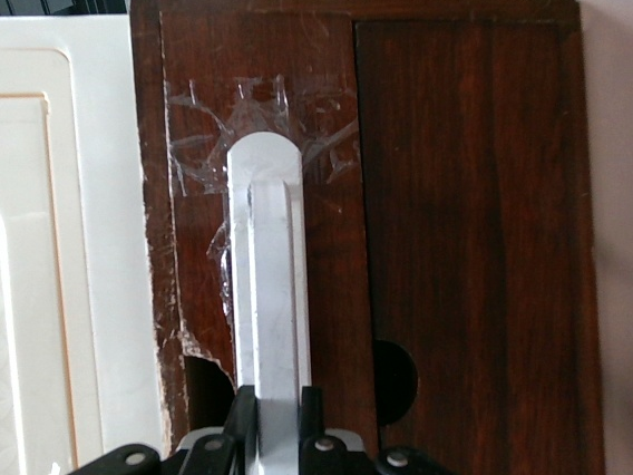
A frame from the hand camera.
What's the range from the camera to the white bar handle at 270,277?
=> Approximately 0.147 metres.
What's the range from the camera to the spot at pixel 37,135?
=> Approximately 0.186 metres.
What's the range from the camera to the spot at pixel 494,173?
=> Approximately 0.206 metres.
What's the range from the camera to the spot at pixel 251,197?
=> Approximately 0.154 metres.
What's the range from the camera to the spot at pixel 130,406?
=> Approximately 0.191 metres.
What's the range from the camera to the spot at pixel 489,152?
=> Approximately 0.206 metres.
